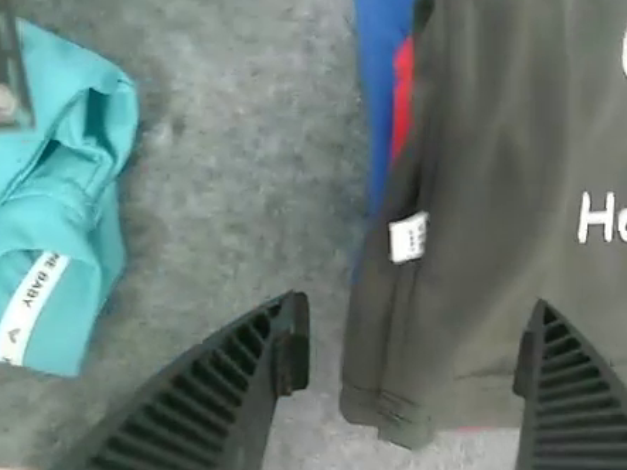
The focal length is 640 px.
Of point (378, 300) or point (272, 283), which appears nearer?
point (378, 300)

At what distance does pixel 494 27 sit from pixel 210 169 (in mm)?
125

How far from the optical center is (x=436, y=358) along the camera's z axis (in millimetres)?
220

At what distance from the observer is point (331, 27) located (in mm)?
265

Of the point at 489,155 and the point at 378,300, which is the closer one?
the point at 489,155

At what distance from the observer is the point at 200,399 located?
4.05 inches

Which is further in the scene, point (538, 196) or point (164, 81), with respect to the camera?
point (164, 81)

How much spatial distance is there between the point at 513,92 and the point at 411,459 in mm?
178

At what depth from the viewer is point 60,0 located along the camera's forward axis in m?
0.242

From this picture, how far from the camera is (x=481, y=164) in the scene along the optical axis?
20.2 centimetres

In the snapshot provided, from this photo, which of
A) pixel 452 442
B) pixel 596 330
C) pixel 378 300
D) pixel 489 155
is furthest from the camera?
pixel 452 442

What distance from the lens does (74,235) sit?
22.3 cm

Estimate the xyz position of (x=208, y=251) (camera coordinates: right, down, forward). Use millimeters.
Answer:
(-43, 7, 265)

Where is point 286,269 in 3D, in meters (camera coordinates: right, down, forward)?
(-0.011, 0.015, 0.273)

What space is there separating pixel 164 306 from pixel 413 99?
0.427 ft

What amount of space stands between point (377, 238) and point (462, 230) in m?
0.030

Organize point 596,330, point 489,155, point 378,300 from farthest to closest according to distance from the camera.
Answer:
point 596,330, point 378,300, point 489,155

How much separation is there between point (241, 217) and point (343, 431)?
106 mm

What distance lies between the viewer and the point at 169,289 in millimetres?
263

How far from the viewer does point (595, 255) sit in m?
0.250

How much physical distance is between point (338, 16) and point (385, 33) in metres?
0.023

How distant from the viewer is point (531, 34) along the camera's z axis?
0.201 m

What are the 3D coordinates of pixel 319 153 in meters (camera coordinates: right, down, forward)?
(0.002, -0.035, 0.271)
